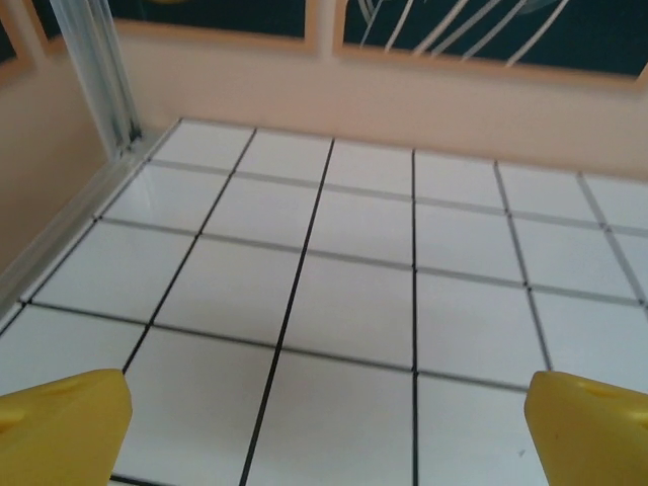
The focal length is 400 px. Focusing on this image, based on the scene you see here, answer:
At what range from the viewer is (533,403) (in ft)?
0.31

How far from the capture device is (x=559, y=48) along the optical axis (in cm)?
40.2

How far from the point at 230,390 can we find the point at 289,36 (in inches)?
14.32

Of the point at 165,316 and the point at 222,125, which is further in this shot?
the point at 222,125

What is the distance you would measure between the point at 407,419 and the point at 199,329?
0.529 ft

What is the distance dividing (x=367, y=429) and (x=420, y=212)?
23.1 centimetres

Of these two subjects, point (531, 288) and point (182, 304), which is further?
point (531, 288)

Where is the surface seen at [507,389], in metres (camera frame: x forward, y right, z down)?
(0.280, 0.131, 0.102)

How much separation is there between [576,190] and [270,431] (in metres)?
0.42

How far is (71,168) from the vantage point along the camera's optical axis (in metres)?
0.45

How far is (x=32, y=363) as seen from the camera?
27.3 cm

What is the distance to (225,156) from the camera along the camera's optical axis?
1.522 ft

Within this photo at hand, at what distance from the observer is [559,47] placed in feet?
1.32

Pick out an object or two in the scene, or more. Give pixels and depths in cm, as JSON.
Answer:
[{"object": "metal post", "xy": [96, 71], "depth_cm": 45.8}]

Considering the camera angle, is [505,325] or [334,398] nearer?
[334,398]

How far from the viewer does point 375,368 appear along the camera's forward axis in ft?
0.94

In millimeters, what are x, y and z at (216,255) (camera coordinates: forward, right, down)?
(355, -94, 9)

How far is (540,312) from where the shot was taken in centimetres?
33.0
